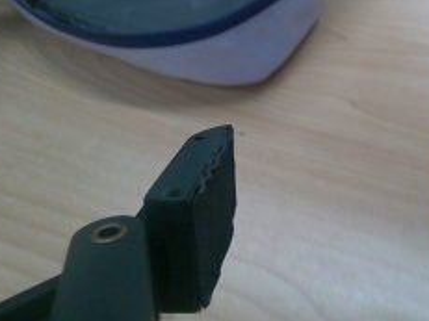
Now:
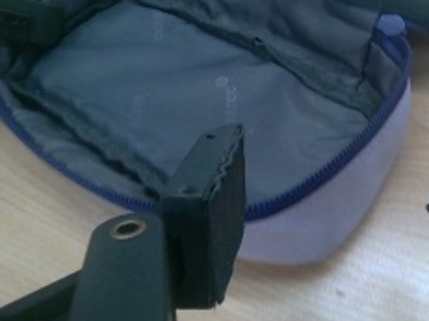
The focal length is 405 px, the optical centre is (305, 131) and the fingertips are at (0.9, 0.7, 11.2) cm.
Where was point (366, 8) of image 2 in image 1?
out of view
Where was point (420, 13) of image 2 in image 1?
out of view
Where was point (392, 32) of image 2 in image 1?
out of view
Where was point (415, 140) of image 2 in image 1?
[329, 24]
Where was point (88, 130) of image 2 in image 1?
[89, 28]
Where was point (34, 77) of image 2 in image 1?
[41, 2]
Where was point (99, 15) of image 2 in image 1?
out of view
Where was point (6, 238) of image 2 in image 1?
[14, 107]
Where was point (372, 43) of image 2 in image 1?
out of view
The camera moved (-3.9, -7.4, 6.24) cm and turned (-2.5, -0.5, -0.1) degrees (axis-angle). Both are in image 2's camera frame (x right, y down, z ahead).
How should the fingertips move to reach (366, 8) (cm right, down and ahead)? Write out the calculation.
Same point in image 1: out of view, so can't triangulate
Depth ≈ 17.5 cm
Right of the camera = (x - centre x) × depth / focal length = (366 - 305) × 17.5 / 405 = 2.6 cm
Down from the camera = (y - centre y) × depth / focal length = (8 - 131) × 17.5 / 405 = -5.3 cm
Offset = (right, down, depth) - fingertips = (2.6, -5.3, 17.5) - (0.9, 0.7, 11.2) = (1.7, -6.0, 6.3) cm
Between the fingers? no
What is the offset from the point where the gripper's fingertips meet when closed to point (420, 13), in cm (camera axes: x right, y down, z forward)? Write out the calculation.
Same point in image 1: out of view, so can't triangulate
Depth ≈ 18.6 cm
Right of the camera = (x - centre x) × depth / focal length = (420 - 305) × 18.6 / 405 = 5.3 cm
Down from the camera = (y - centre y) × depth / focal length = (13 - 131) × 18.6 / 405 = -5.4 cm
Offset = (right, down, depth) - fingertips = (5.3, -5.4, 18.6) - (0.9, 0.7, 11.2) = (4.4, -6.1, 7.4) cm
Between the fingers? no
